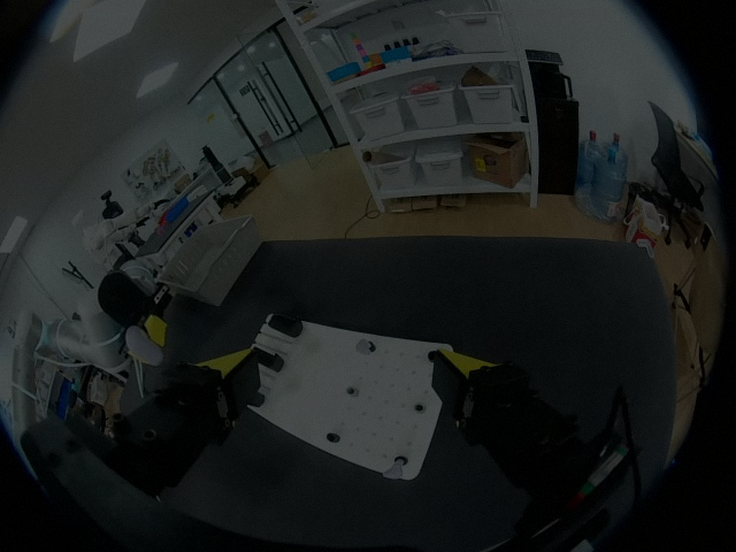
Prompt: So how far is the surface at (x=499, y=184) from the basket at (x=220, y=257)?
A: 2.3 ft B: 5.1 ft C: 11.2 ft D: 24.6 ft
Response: B

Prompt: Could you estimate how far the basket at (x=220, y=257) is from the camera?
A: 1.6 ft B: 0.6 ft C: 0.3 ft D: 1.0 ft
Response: A

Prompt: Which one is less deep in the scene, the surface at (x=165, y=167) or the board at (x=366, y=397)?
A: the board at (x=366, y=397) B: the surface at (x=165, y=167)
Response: A

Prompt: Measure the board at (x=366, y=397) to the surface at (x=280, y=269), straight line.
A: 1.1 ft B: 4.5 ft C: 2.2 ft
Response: A

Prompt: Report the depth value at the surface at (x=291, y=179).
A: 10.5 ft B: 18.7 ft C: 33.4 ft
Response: A

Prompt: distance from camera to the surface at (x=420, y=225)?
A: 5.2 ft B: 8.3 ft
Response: A

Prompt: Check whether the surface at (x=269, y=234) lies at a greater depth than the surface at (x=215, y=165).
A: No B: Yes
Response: A

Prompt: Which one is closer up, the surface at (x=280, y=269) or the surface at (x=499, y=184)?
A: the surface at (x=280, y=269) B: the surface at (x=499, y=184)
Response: A

